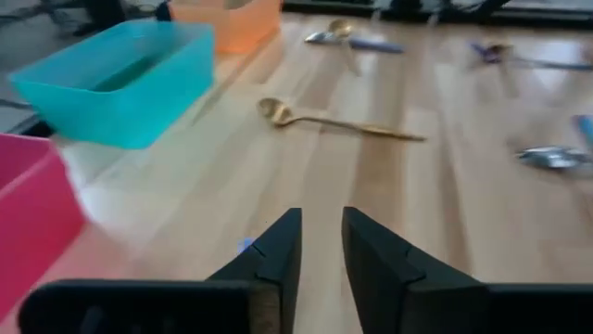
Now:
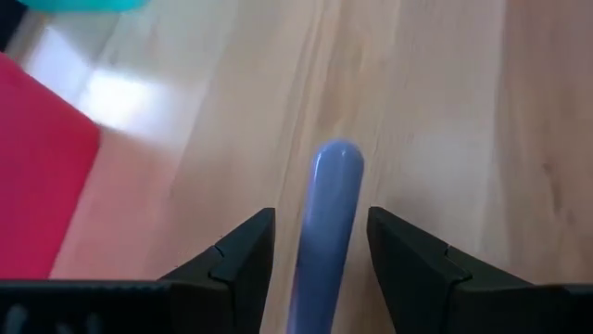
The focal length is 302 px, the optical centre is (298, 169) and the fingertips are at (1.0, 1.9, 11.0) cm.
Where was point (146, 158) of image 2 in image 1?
[116, 246]
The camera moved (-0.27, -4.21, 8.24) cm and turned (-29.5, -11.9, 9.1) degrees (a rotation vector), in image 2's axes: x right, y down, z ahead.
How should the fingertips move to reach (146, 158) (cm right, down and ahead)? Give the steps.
Match in image 1: (116, 246)
Lens distortion: small
Corrected for the turn = (116, 246) rotated by (29.5, 11.9, -9.1) degrees = (196, 108)
Shift in x = 196 - 146 = 50 px
Pixels from centre = 196 - 298 = -102 px
Depth = (focal length * move right - pixels from centre * move ahead) / shift = (302 * (-0.27) - (-102) * 8.24) / 50 = (-81.54 - (-840.48)) / 50 = 758.94 / 50 = 15.2 cm
Right of the camera = (x - centre x) * depth / focal length = (146 - 298) * 15.2 / 302 = -7.7 cm
Down from the camera = (y - centre y) * depth / focal length = (158 - 169) * 15.2 / 302 = -0.6 cm
From the fingertips = (right, down, depth) - fingertips = (-7.7, -0.6, 15.2) - (1.0, 1.9, 11.0) = (-8.7, -2.5, 4.2) cm
Is that point where the fingertips would close? no
